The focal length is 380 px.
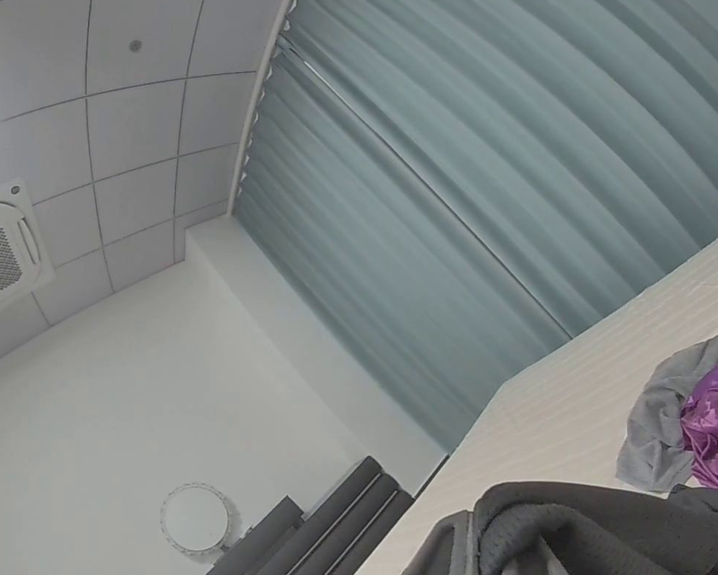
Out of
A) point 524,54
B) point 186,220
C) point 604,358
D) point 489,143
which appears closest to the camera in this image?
point 604,358

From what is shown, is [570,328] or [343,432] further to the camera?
[343,432]

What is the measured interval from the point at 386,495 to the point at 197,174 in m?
2.781

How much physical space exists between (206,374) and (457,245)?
225.6 centimetres

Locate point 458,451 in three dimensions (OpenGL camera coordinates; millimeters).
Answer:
(377, -655, -1404)

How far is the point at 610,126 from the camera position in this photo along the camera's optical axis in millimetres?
1239

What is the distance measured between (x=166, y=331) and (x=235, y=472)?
1282mm

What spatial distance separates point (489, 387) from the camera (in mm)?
2245

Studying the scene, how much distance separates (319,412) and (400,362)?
77.3cm

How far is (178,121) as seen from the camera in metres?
2.404

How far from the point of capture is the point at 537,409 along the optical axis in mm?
1051

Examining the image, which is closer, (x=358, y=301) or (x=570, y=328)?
(x=570, y=328)

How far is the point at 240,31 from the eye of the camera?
7.062 feet

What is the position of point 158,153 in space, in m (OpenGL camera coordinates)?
(-1.372, 0.886, -2.485)

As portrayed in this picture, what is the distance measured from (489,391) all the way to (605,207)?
1374mm

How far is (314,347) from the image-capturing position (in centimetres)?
310.0

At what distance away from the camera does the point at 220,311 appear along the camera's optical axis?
3.371 m

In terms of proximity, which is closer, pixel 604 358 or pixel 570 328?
pixel 604 358

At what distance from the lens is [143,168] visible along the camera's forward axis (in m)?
2.492

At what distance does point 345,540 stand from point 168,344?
205.5 cm

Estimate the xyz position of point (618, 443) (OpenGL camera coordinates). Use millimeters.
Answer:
(455, -284, -542)

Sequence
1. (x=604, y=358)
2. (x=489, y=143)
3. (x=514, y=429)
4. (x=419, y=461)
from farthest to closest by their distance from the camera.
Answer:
(x=419, y=461) > (x=489, y=143) > (x=514, y=429) > (x=604, y=358)

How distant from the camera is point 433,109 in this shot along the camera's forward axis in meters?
1.780
